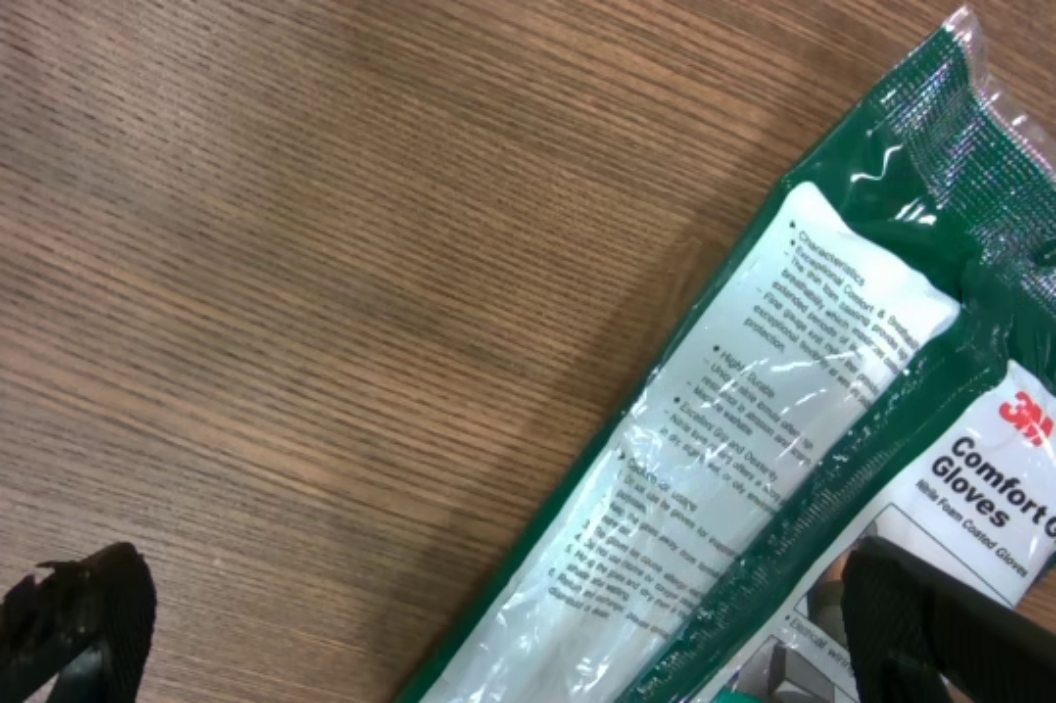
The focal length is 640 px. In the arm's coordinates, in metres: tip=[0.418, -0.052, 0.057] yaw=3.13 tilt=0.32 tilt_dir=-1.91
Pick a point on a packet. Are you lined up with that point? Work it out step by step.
Packet: pixel (906, 333)
Spot straight below the gripper: (480, 446)
Gap right in the picture ≈ 0.102 m
Gap up in the picture ≈ 0.030 m
Picture right, in the arm's axes = (cos(yaw), sin(yaw)) = (cos(3.13), sin(3.13)) = (-1.000, 0.012)
Picture up, in the arm's axes = (-sin(yaw), cos(yaw)) = (-0.012, -1.000)
Move = gap right · picture right + gap up · picture up = 0.102 · (-1.000, 0.012) + 0.030 · (-0.012, -1.000) = (-0.102, -0.029) m
Goal = tip + move = (0.418, -0.052) + (-0.102, -0.029) = (0.316, -0.081) m
Length of the move = √((-0.102)² + (-0.029)²) = 0.106 m
Lined up (within 0.02 m)? 0.106 ≥ 0.02, so no
